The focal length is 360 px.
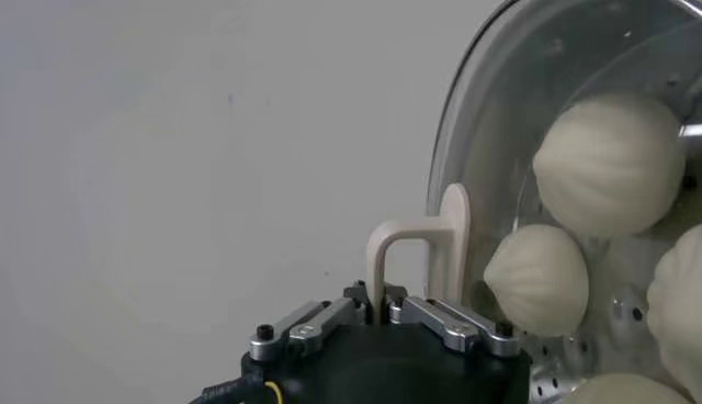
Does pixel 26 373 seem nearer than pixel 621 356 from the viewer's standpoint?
No

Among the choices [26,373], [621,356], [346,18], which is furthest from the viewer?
[26,373]

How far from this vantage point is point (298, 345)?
0.507 ft

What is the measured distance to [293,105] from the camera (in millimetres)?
467

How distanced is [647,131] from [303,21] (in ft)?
1.325

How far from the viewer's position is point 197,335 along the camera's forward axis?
0.497 m

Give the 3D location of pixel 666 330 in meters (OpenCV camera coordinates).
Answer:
(0.106, 0.042, 0.121)

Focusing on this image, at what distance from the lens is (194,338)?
497 millimetres

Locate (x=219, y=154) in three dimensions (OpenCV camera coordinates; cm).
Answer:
(-17.7, -6.7, 47.4)

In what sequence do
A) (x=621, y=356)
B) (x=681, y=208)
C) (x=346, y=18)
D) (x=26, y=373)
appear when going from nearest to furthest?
(x=681, y=208)
(x=621, y=356)
(x=346, y=18)
(x=26, y=373)

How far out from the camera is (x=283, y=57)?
46.1 cm

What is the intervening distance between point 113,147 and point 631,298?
56.2 cm

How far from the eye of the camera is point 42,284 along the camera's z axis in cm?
49.0

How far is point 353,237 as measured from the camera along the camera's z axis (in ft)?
1.595

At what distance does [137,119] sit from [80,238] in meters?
0.181

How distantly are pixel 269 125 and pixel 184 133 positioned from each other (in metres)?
0.112

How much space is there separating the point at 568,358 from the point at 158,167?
493mm

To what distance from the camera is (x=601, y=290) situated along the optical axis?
21.6 cm

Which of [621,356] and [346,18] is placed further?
[346,18]

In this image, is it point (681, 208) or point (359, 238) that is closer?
point (681, 208)

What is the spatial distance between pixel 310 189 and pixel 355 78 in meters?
0.155

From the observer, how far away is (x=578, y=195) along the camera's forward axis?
0.183 meters

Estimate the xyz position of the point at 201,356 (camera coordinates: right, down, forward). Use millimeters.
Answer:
(-214, 210, 499)
